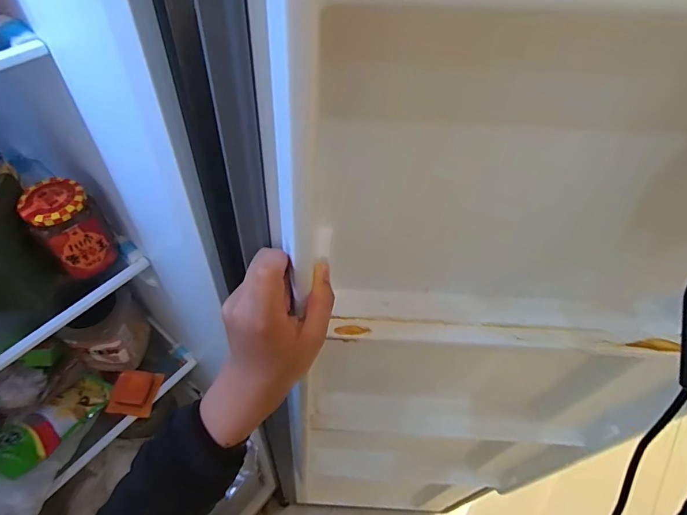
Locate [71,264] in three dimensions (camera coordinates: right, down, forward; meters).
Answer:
(-0.312, 0.007, 0.445)

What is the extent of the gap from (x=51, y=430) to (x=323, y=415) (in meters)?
0.421

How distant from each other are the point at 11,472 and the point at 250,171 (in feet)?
2.073

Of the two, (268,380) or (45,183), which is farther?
(45,183)

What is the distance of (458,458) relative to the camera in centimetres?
82.6

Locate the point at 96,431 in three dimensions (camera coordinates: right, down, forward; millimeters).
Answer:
(-412, 290, 652)

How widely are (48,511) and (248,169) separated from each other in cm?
68.4

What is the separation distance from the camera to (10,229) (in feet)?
1.360

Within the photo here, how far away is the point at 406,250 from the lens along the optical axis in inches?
14.29

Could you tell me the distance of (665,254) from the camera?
0.347 metres

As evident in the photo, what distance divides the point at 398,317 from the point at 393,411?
26.6 cm

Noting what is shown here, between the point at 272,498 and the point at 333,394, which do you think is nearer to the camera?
the point at 333,394

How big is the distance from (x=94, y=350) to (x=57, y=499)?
22.8 centimetres

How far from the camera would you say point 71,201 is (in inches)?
16.21

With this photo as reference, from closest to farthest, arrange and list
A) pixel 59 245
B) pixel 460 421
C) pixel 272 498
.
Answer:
pixel 59 245, pixel 460 421, pixel 272 498

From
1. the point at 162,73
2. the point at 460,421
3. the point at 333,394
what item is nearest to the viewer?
the point at 162,73

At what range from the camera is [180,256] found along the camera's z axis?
2.261ft

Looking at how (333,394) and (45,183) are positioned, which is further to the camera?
(333,394)

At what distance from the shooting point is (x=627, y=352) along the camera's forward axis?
15.28 inches

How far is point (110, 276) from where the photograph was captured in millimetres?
500

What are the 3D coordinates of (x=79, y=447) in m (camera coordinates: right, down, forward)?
(-0.425, 0.307, 0.629)

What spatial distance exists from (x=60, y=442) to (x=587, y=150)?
0.768 metres

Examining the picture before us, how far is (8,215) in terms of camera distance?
1.328 feet
